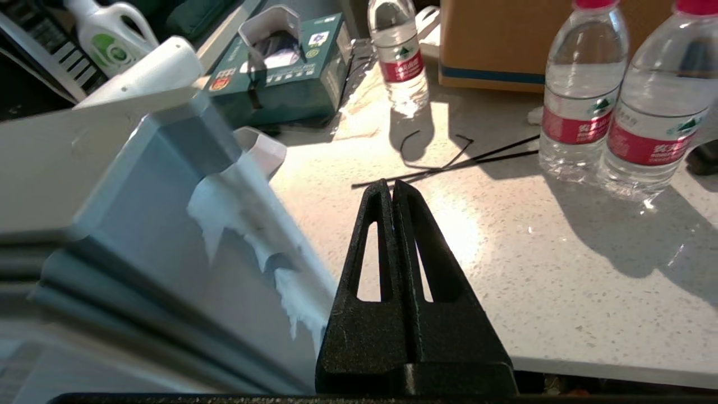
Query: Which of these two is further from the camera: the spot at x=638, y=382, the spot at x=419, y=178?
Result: spot at x=419, y=178
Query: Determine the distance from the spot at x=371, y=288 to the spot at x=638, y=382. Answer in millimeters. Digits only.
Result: 252
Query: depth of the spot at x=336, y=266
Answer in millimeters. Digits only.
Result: 438
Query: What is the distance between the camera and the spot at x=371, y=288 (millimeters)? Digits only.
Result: 393
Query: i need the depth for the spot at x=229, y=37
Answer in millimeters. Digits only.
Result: 1143
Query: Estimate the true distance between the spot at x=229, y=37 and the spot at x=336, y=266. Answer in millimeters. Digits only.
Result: 1010
